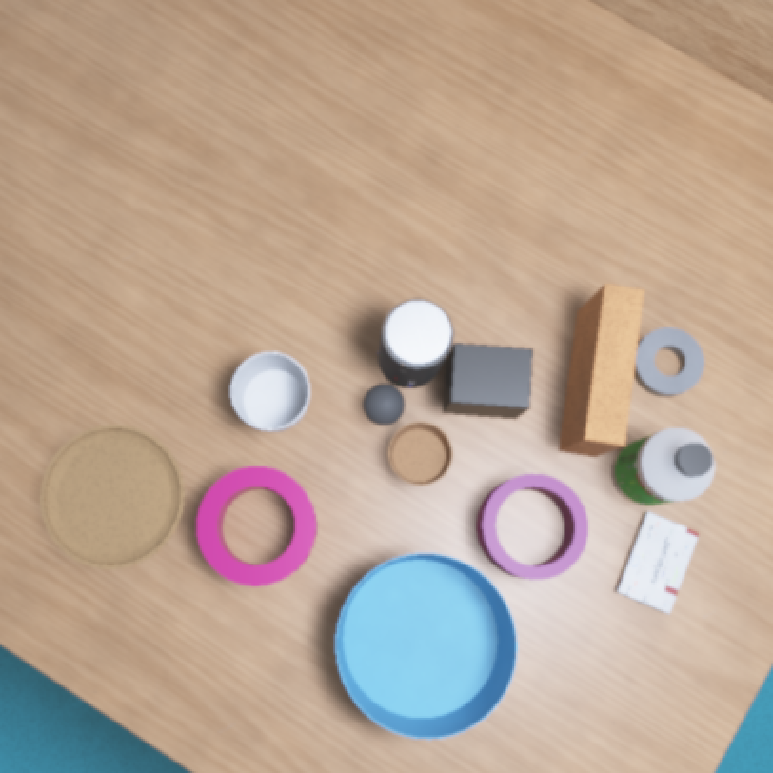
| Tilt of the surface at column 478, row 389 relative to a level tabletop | 0° |
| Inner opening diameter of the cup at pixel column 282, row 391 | 0.074 meters |
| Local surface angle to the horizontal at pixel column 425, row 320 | 0° |
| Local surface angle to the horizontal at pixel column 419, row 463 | 0° |
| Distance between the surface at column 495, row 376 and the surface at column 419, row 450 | 0.118 meters |
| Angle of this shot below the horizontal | 80° |
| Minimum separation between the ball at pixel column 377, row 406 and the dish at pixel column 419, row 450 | 0.009 meters |
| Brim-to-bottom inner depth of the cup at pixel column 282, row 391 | 0.058 meters |
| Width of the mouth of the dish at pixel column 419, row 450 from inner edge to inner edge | 0.061 meters |
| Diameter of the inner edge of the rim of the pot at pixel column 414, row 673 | 0.165 meters |
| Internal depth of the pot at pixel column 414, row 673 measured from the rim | 0.072 meters |
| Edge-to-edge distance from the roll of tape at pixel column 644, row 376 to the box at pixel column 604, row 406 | 0.024 meters |
